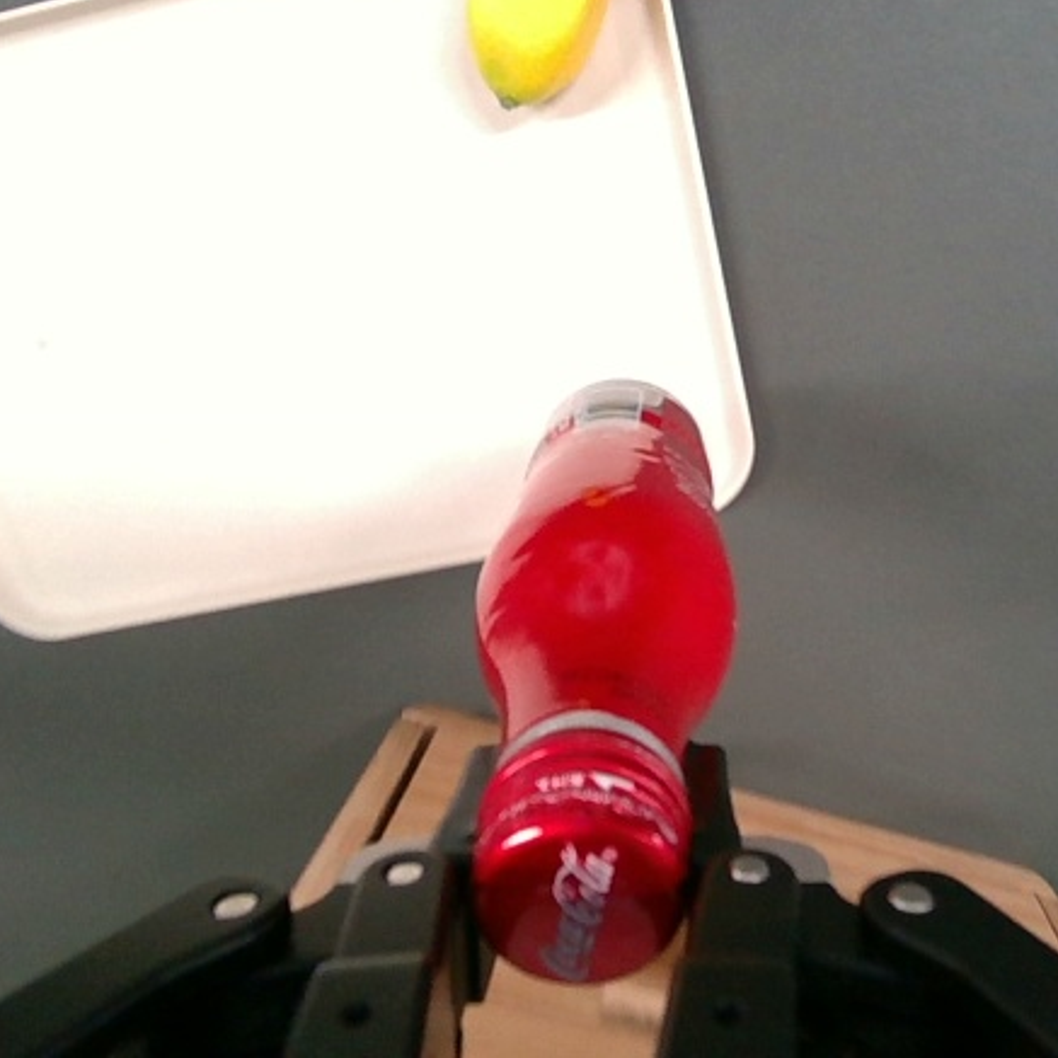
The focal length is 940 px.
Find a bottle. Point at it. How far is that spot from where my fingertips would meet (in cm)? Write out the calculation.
Where the fingertips would meet: at (586, 799), depth ≈ 15.5 cm
Bottle: at (604, 584), depth ≈ 15.9 cm
Forward = object depth - fingertip depth = 15.9 - 15.5 = 0.4 cm
Right of the fingertips ≈ 0.3 cm
Down from the fingertips ≈ -3.5 cm
Straight-line distance = √(forward² + right² + down²) = √(0.4² + 0.3² + (-3.5)²) = 3.5 cm
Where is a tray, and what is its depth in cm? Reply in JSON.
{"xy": [233, 301], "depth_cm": 40.9}
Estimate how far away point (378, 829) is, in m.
0.366
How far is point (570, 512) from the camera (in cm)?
17.4
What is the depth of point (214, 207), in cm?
39.9
